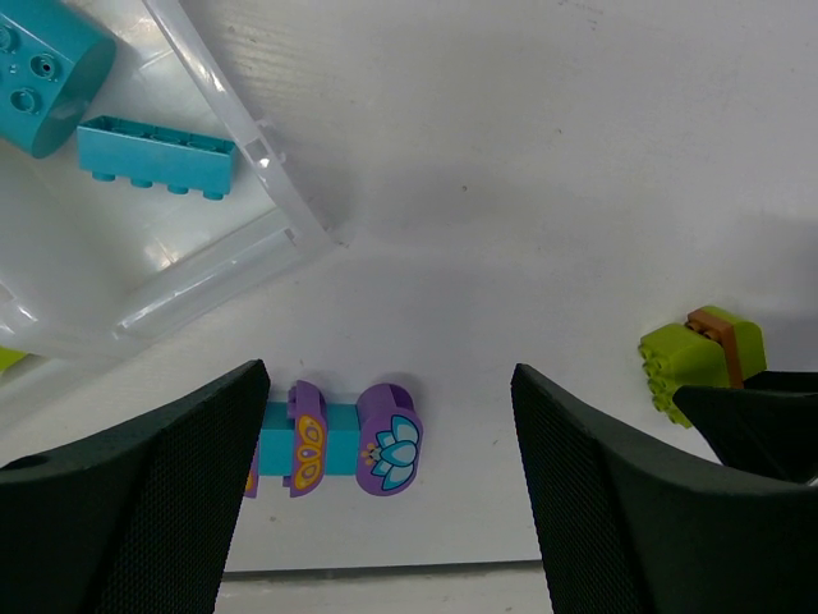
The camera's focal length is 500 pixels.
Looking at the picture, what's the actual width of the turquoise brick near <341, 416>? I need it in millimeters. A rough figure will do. 18mm
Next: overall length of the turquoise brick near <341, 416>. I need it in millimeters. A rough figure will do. 42mm
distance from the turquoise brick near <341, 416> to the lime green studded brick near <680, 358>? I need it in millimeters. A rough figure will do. 220mm
